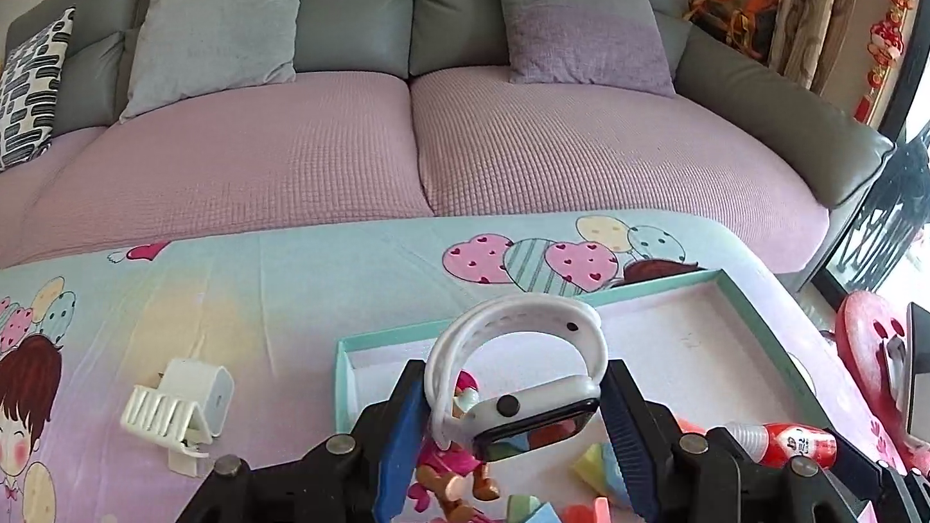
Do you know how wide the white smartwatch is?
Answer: Roughly 53mm
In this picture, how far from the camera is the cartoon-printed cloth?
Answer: Roughly 277mm
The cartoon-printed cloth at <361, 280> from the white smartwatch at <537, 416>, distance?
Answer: Roughly 218mm
